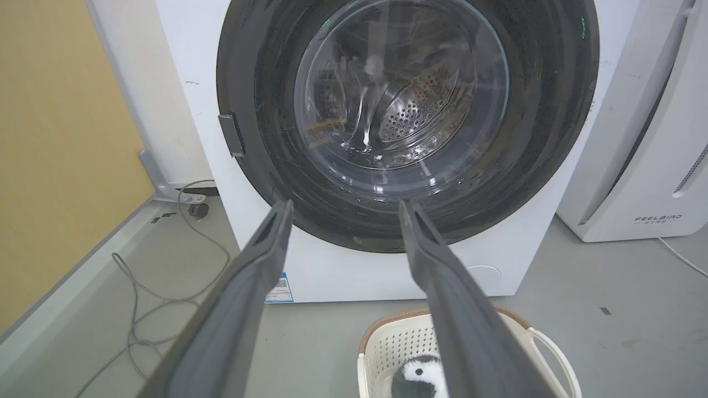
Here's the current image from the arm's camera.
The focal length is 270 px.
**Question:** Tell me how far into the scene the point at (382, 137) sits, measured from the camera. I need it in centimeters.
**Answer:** About 46.2 cm.

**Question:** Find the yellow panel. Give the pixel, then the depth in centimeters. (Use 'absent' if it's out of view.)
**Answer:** (50, 138), 66.5 cm

